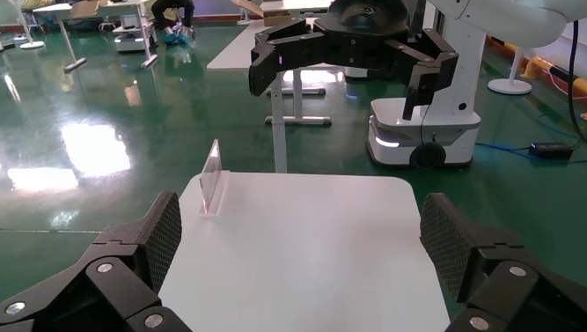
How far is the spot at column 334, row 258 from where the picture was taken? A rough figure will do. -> roughly 0.7 m
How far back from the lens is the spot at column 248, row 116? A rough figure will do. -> roughly 3.0 m
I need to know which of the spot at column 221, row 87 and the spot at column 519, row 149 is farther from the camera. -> the spot at column 221, row 87
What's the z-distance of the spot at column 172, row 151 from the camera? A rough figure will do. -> roughly 2.5 m
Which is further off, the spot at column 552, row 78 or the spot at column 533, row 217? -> the spot at column 552, row 78
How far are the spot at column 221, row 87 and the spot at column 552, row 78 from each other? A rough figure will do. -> roughly 2.6 m
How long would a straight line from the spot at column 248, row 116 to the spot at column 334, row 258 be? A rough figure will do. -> roughly 2.4 m
